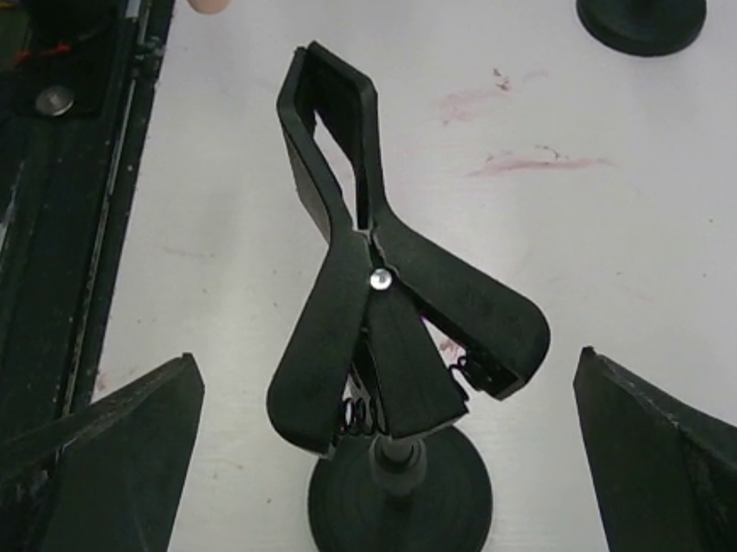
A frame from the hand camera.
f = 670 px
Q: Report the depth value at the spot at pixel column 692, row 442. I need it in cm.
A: Looking through the camera, the spot at pixel column 692, row 442 is about 9.0 cm away.
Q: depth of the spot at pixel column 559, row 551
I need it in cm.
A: Measured from the camera, the spot at pixel column 559, row 551 is 38.0 cm away.
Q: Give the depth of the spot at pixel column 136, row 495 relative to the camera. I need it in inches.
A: The spot at pixel column 136, row 495 lies at roughly 4.6 in from the camera.
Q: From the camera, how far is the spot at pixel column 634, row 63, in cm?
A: Measured from the camera, the spot at pixel column 634, row 63 is 54.3 cm away.
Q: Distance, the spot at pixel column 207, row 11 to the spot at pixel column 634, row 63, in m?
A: The actual distance between the spot at pixel column 207, row 11 and the spot at pixel column 634, row 63 is close to 0.356 m.
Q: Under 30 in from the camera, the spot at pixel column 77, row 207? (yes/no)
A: Yes
